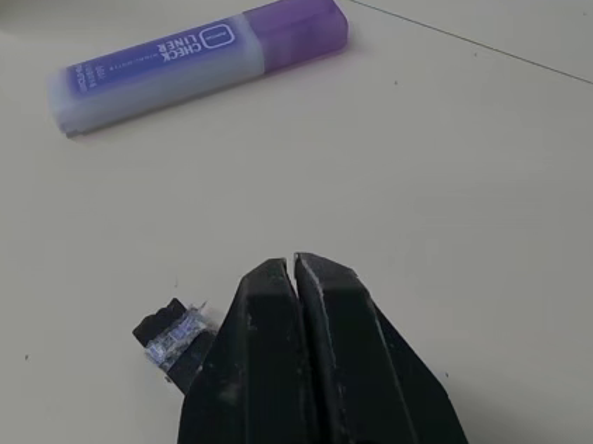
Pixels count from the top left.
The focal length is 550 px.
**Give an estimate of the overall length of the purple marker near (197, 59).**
11.5cm.

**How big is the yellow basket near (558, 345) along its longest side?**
Not in this picture.

